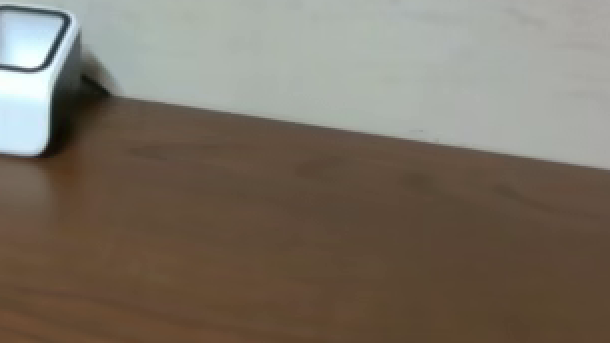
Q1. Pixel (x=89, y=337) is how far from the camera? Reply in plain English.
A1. Roughly 32.4 centimeters from the viewpoint.

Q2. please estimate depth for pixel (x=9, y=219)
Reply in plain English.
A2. Pixel (x=9, y=219) sits about 40.5 centimeters away.

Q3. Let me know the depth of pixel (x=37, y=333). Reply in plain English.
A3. The depth is 32.1 centimeters.

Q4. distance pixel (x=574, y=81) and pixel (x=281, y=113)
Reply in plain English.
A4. approx 25.0 centimeters

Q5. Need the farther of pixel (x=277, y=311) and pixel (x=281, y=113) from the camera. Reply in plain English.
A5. I think pixel (x=281, y=113).

